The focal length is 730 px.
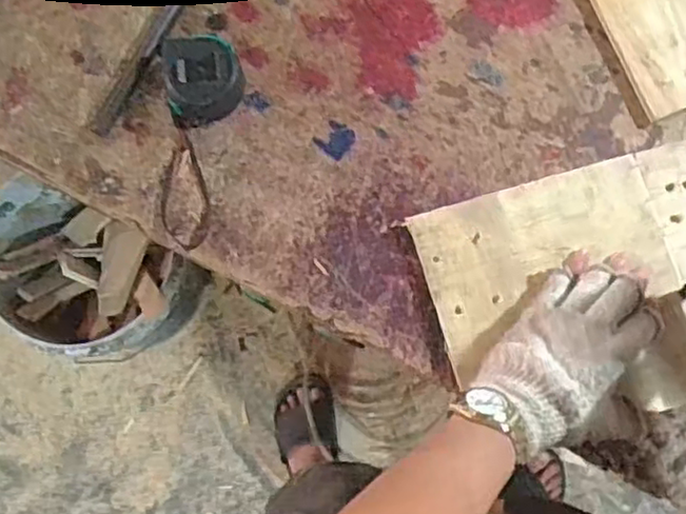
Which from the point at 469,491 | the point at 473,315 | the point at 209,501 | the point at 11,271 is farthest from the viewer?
the point at 209,501

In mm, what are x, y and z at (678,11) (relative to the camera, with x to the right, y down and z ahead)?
(271, -199, 590)

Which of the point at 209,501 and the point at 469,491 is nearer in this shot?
the point at 469,491

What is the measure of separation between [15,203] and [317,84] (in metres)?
0.62

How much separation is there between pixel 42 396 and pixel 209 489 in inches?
12.66

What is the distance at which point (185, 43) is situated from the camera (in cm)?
56.9

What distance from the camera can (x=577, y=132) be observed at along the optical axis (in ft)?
1.92

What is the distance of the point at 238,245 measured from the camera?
574mm

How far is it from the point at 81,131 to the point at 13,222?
0.51 metres

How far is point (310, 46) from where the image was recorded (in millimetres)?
602

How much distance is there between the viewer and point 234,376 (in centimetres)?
126.2

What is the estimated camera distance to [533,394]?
49.1cm

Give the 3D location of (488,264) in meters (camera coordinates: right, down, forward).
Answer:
(0.111, 0.006, 0.558)

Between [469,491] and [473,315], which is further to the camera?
[473,315]

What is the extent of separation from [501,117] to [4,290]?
748mm

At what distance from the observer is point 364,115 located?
1.941 ft

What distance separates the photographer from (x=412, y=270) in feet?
1.87

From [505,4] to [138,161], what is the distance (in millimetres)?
327

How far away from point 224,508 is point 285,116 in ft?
2.78

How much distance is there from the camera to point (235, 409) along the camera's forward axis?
1253mm

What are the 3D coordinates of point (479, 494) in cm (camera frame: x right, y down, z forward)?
(7.6, 13.2, 40.6)

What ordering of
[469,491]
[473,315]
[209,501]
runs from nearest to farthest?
[469,491] → [473,315] → [209,501]

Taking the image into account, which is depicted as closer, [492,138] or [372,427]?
[492,138]
